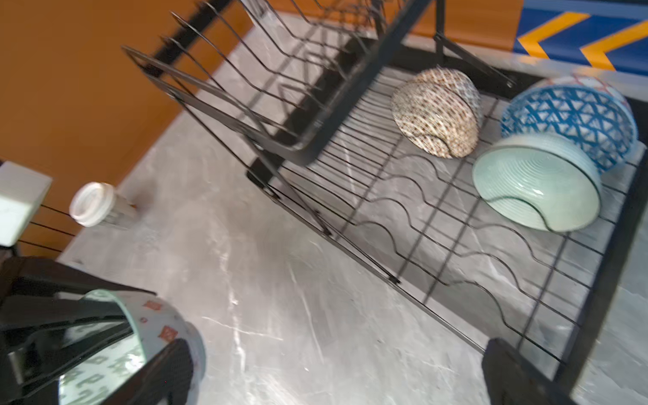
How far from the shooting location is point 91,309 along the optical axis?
203 millimetres

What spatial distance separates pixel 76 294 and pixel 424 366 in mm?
314

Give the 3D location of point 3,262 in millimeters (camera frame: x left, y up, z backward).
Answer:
(205, -36, -200)

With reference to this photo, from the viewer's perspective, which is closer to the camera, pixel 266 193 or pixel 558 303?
pixel 558 303

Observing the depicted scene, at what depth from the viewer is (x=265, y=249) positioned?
0.439 m

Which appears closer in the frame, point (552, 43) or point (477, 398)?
point (477, 398)

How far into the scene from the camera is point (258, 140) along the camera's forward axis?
0.188m

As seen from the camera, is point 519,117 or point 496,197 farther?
point 496,197

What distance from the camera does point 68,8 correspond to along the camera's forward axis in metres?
0.500

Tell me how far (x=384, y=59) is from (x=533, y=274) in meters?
0.276

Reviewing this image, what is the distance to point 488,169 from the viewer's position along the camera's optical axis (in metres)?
0.305

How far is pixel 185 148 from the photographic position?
59.9 cm

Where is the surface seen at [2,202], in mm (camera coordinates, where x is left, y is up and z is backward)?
(157, 0, -151)

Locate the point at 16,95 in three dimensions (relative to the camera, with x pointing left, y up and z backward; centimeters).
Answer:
(50.3, 16.6, -49.9)

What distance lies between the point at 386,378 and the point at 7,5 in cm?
72.6

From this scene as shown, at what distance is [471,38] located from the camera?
18.22 inches

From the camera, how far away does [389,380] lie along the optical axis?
0.317 meters

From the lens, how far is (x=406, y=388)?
309 mm

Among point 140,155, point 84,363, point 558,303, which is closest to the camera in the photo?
point 84,363

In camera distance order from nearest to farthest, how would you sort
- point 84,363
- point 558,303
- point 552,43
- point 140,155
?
point 84,363
point 558,303
point 552,43
point 140,155

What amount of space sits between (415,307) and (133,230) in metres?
0.513

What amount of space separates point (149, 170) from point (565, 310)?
703mm

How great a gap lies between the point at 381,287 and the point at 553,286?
0.182m
